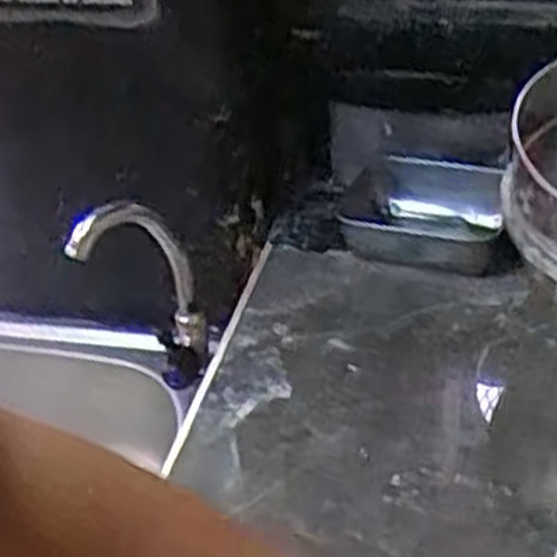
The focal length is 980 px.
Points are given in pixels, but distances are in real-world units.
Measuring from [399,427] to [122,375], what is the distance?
11.83 inches

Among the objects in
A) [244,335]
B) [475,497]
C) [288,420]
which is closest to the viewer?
[475,497]

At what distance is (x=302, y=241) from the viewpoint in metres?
0.83

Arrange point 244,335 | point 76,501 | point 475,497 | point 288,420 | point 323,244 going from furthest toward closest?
point 323,244 > point 244,335 > point 288,420 > point 475,497 > point 76,501

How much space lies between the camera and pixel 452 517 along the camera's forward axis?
0.59m

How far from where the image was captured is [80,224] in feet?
2.56

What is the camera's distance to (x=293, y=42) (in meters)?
0.85

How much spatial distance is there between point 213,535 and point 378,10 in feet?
1.65

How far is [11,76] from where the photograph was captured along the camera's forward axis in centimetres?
76.5

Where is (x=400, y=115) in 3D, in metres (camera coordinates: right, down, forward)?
(0.099, -0.131, 0.797)

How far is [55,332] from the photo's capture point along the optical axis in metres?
0.87

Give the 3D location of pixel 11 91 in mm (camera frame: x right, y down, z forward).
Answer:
(-203, -142, 772)

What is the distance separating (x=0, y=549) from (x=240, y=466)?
278mm

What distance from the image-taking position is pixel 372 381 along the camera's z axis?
701 mm

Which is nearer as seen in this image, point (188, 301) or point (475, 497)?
point (475, 497)

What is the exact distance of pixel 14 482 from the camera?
15.42 inches

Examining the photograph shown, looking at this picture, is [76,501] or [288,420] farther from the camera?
[288,420]

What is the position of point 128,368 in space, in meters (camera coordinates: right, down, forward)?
(-0.131, 0.079, 0.862)

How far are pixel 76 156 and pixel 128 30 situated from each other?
0.10 meters

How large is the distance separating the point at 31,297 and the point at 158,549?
1.648ft

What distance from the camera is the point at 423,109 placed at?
0.77 m

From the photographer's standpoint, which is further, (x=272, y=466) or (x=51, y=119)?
(x=51, y=119)

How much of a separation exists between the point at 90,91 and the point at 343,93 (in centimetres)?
21.9
